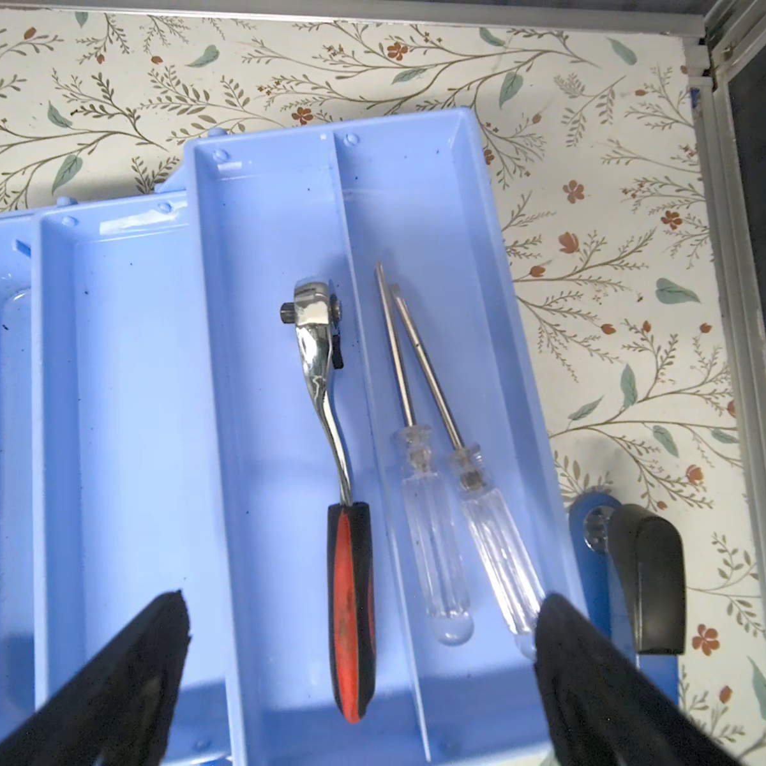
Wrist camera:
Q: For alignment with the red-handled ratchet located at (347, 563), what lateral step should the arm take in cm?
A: 0.3 cm to the left
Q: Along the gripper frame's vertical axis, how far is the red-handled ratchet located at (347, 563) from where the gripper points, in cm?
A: 3.1 cm down
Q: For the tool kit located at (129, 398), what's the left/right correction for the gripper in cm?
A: 11.3 cm to the left
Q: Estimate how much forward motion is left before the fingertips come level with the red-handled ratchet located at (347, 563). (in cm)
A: 4.1 cm
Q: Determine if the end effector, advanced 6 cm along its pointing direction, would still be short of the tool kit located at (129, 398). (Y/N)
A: Y
